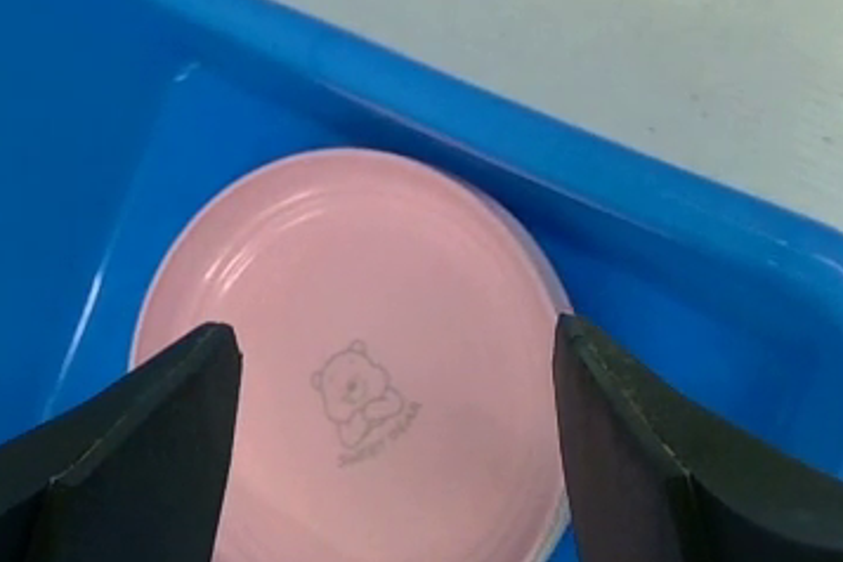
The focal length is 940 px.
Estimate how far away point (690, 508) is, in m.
0.076
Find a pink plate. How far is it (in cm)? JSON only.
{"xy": [393, 508], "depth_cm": 37.4}
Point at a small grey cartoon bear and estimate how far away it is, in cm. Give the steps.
Position in the image: (357, 390)
Opposite edges: (334, 358), (376, 426)
Apparent size = √((376 - 334)² + (426 - 358)²) = 80 px
Physical size ≈ 3.3 cm
Depth = focal length · physical size / apparent size = 940 · 3.3 / 80 = 38.8 cm
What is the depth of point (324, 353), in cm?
39.4
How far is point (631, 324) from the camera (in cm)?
35.9
